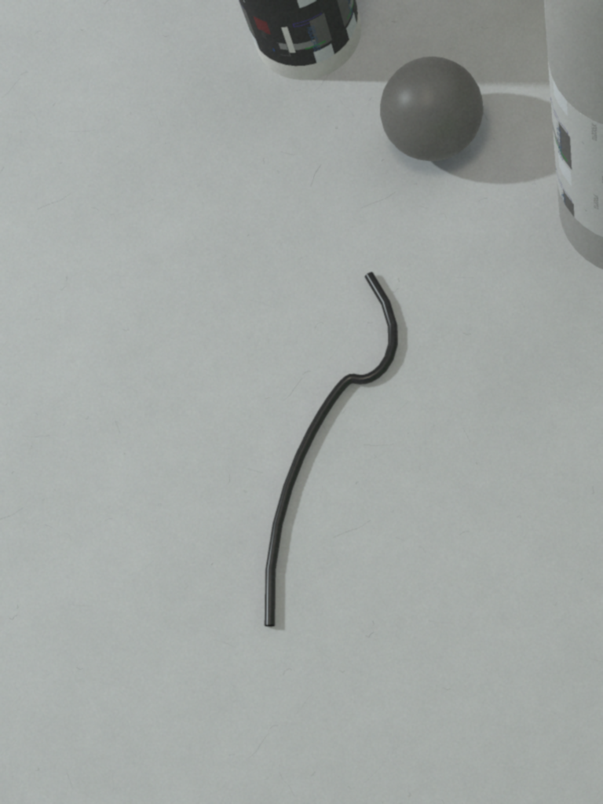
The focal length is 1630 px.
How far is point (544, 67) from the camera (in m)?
0.927
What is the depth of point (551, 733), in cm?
79.6
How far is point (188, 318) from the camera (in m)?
0.912
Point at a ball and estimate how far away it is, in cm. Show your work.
Pixel: (431, 108)
Edge pixels: (431, 56), (431, 160)
Size in the image = 160 - 56 = 104 px
True size ~ 5.5 cm
Distance from the camera = focal length * true size / size in the image = 1630 * 5.5 / 104 = 86.2 cm
